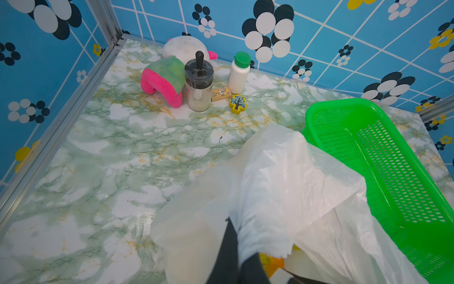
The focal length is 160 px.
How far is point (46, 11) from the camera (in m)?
0.32
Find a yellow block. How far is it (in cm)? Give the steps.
Location: (237, 104)
Opposite edges: (232, 96), (243, 111)
Size in pixels = √((243 − 232)² + (111 − 96)²) = 19 px
Actual size ≈ 5.1 cm
Distance = focal length × actual size ÷ size in pixels = 160 × 5.1 ÷ 19 = 42.9 cm
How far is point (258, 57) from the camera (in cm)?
54.4
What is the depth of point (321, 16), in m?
0.43
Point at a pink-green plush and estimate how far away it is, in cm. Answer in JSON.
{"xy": [164, 78], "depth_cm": 36.3}
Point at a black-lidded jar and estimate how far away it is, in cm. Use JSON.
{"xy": [198, 86], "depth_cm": 34.5}
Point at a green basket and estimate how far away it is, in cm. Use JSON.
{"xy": [380, 160], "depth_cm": 45.1}
